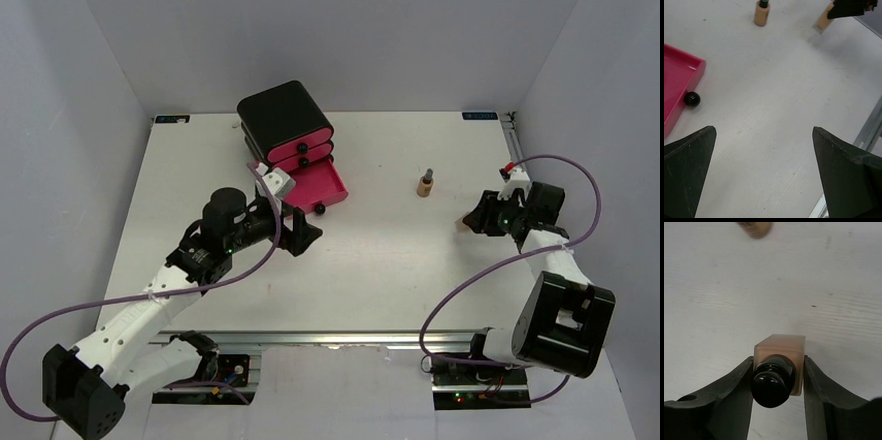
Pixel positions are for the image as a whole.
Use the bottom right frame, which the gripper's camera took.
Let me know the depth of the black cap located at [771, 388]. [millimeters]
Around 103 mm
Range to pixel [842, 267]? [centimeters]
Around 20.9 cm
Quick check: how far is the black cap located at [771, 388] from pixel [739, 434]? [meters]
Around 0.025 m
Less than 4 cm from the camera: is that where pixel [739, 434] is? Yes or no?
No
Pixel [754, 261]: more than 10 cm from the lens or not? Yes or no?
Yes
